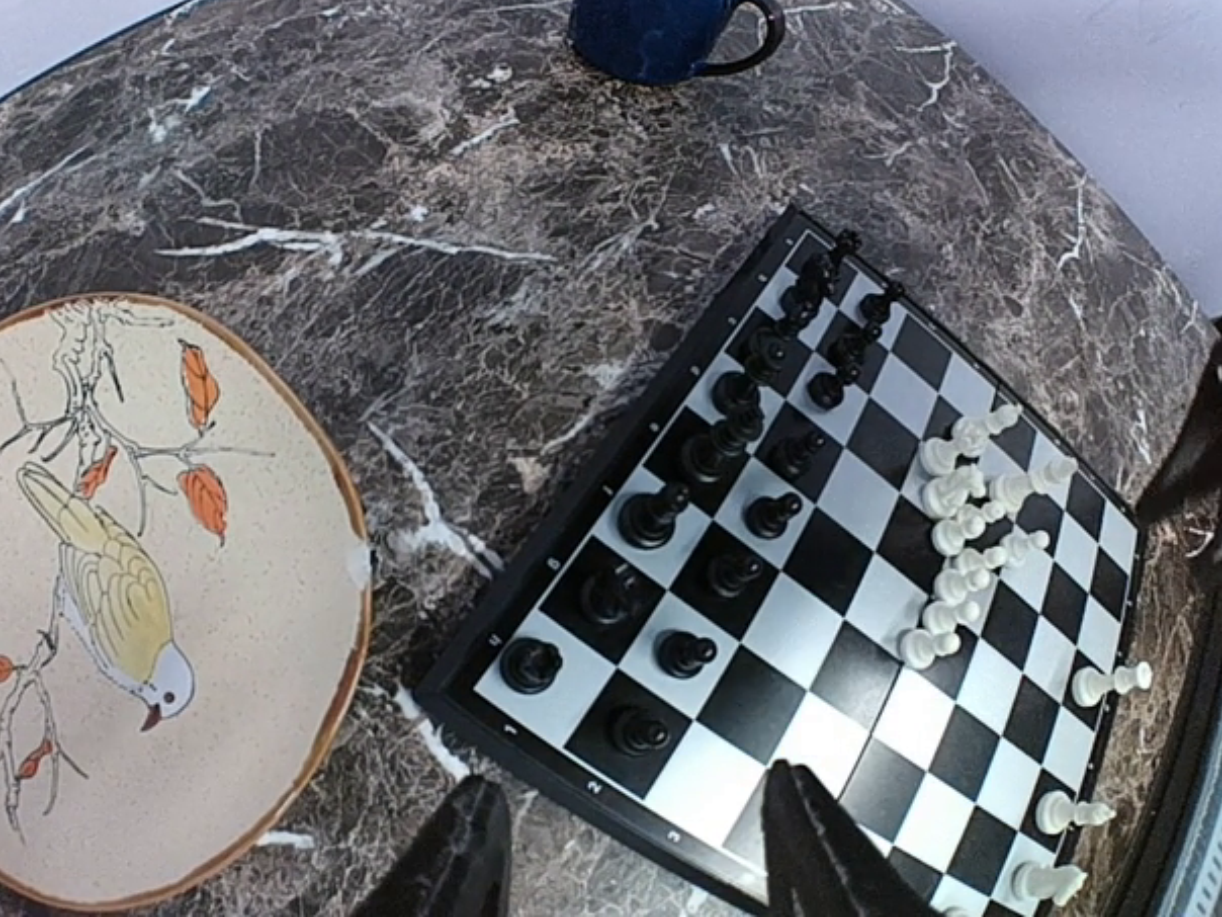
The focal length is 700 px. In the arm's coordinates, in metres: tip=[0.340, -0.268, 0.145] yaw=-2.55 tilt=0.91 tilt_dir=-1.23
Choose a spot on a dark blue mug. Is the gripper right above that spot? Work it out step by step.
Dark blue mug: at (650, 7)
Going straight down, the gripper lands at: (511, 771)
Offset right in the picture ≈ 0.036 m
Offset up in the picture ≈ 0.335 m
Picture right, in the arm's axes = (cos(yaw), sin(yaw)) = (cos(-2.55), sin(-2.55)) = (-0.830, -0.558)
Picture up, in the arm's axes = (-sin(yaw), cos(yaw)) = (0.558, -0.830)
Move = offset right × picture right + offset up × picture up = 0.036 × (-0.830, -0.558) + 0.335 × (0.558, -0.830) = (0.157, -0.298) m
Target = tip + move = (0.340, -0.268) + (0.157, -0.298) = (0.497, -0.566) m
Length of the move = √(0.157² + (-0.298)²) = 0.337 m
Lined up (within 0.02 m)? 0.337 ≥ 0.02, so no
